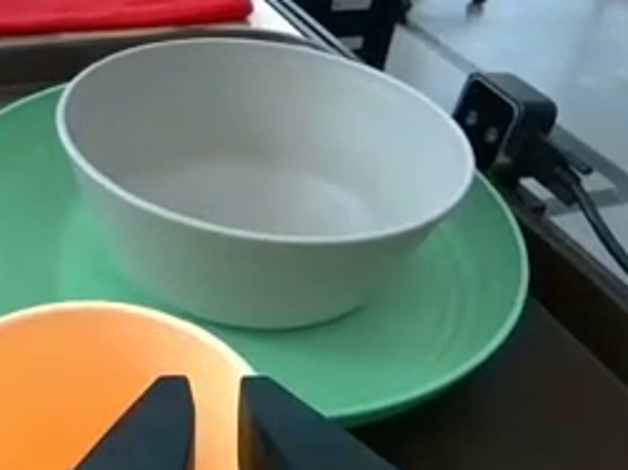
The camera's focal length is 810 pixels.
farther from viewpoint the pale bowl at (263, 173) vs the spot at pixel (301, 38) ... spot at pixel (301, 38)
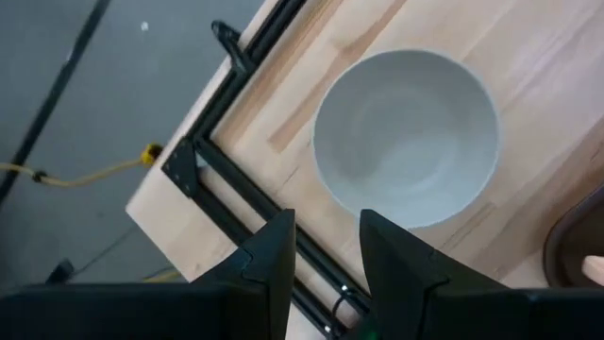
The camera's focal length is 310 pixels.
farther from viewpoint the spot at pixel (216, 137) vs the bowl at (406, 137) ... spot at pixel (216, 137)
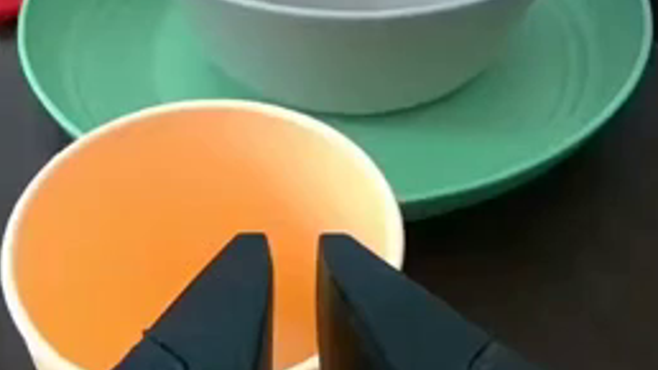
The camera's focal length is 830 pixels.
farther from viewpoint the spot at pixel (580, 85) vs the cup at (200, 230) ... spot at pixel (580, 85)
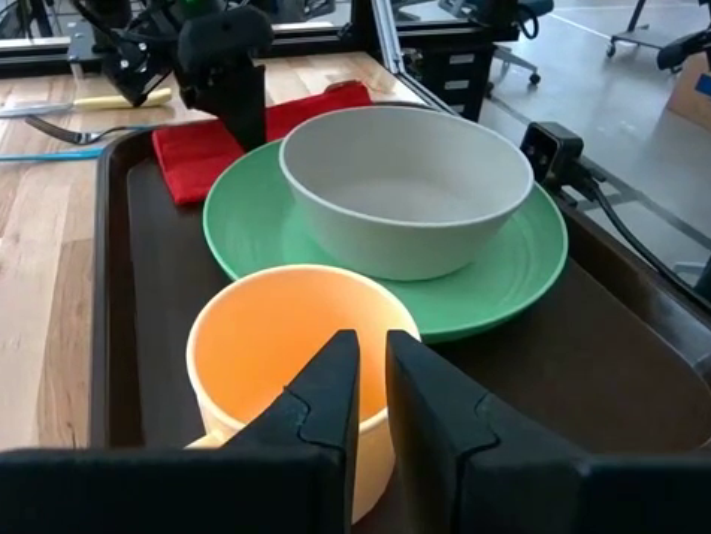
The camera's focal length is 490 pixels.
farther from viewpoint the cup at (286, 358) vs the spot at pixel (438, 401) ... cup at (286, 358)
